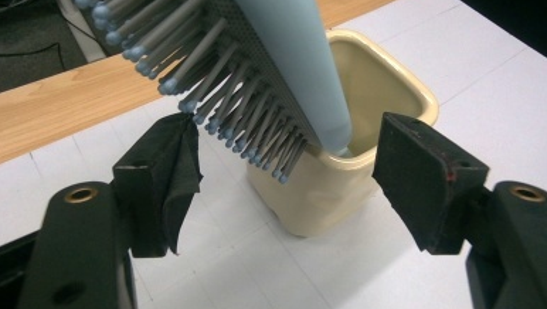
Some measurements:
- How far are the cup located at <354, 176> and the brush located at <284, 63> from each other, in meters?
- 0.073m.
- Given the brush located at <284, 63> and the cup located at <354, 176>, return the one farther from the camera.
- The cup.
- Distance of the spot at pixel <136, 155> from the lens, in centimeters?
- 7.9cm.
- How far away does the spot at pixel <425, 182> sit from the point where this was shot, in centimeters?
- 8.5cm.
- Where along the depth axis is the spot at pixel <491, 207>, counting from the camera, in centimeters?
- 7.2cm.
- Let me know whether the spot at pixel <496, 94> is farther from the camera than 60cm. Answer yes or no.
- No.
